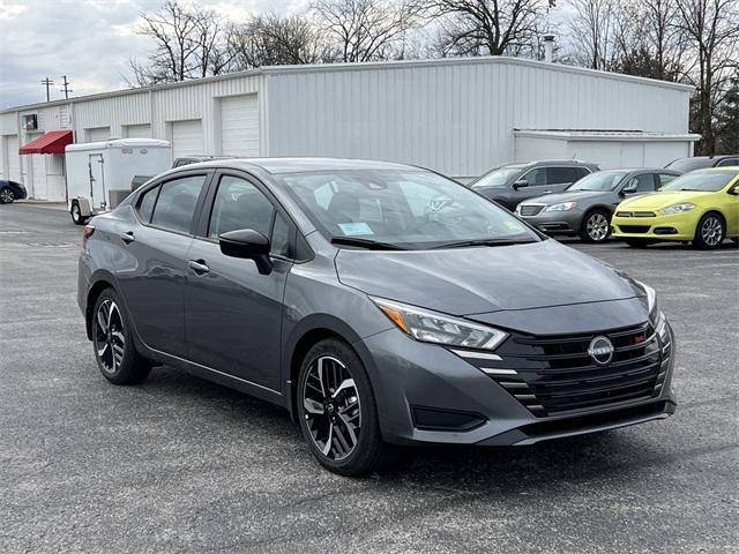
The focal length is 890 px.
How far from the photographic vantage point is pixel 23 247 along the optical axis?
60.0 ft

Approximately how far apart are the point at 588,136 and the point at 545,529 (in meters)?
25.1

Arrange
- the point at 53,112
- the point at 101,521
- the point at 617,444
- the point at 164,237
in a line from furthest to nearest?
the point at 53,112 > the point at 164,237 > the point at 617,444 > the point at 101,521

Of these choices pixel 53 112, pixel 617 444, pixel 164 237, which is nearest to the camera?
pixel 617 444

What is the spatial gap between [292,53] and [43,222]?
3798cm

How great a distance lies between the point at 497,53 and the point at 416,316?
160ft

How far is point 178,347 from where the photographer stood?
5.53 m

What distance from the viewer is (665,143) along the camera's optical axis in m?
29.9

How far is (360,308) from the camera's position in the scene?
414 centimetres

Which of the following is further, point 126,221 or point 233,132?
point 233,132

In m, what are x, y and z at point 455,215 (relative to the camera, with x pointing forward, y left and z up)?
(5.25, -0.51, 0.36)

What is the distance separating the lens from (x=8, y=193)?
40844 millimetres

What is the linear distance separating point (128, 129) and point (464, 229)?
3324cm

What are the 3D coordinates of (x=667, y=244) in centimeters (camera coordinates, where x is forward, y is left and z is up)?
(1739, -580, 64)

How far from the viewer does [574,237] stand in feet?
64.4

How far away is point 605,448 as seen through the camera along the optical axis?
15.6 ft

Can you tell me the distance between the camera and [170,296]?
558 cm

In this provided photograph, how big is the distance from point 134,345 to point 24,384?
3.11 feet

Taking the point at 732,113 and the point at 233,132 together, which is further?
the point at 732,113

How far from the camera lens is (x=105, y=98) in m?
37.5

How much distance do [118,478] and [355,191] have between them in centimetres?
204

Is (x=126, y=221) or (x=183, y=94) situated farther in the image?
(x=183, y=94)

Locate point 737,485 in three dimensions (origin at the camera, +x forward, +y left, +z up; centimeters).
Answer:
(422, -174, -98)
